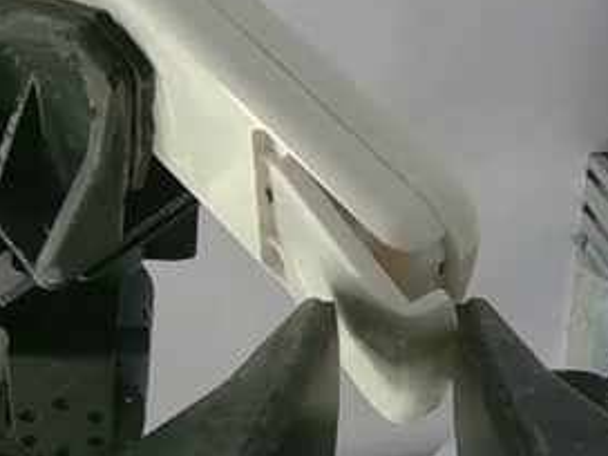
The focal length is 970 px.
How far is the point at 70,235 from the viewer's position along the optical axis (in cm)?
20.2

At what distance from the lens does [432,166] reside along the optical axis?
5.35 inches

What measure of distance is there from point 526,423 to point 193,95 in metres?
0.084

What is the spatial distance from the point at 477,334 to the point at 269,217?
0.175 feet

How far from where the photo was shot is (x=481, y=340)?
0.386 ft

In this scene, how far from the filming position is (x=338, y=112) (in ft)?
0.455

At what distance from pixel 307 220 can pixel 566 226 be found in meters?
0.655

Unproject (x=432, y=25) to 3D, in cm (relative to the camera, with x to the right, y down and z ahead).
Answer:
(9.3, -14.4, 67.7)

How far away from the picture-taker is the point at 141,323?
368 mm

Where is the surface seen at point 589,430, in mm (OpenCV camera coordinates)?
(27, 19, 89)

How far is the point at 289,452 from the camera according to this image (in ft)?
0.286

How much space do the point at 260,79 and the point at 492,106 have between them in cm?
59.1

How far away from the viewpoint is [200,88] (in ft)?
0.493

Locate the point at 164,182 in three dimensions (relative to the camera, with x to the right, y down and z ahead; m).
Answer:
(-0.032, -0.011, 0.232)

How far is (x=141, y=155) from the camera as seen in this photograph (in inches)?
7.40

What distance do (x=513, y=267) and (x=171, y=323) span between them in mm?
275

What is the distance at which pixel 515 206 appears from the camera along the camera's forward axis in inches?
29.60
